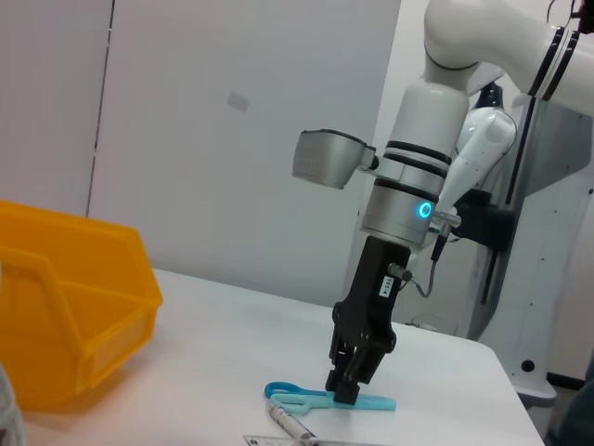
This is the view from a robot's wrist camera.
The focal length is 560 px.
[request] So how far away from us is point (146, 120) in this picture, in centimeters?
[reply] 83.0 cm
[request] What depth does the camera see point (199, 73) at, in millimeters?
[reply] 814 mm
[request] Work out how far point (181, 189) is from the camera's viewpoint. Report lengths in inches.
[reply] 33.0 in
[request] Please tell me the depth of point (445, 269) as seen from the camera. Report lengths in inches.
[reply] 97.1 in
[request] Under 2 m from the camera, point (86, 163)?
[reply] yes
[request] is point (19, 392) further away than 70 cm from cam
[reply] no
